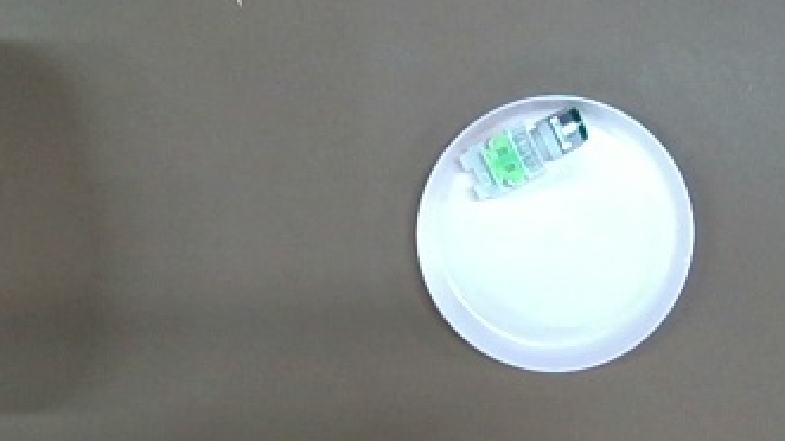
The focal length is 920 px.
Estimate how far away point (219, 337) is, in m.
0.65
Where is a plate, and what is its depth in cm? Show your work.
Position in the image: (558, 273)
Opposite edges: (418, 233), (693, 233)
Apparent span = 693 - 418 = 275 px
Real span ~ 18.6 cm
Depth = focal length * real span / apparent span = 920 * 18.6 / 275 = 62.2 cm
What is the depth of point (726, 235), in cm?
63.1
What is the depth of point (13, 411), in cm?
65.5
